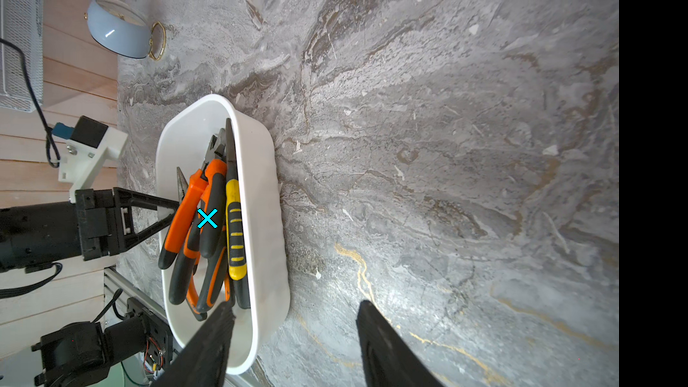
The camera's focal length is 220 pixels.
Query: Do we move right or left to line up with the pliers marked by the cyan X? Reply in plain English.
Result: To bring the tool in line with the pliers marked by the cyan X, nudge it left.
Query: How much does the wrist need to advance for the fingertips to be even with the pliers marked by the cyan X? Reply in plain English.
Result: Measured along the approach axis, the fingertips are short of the pliers marked by the cyan X by 10.4 cm.
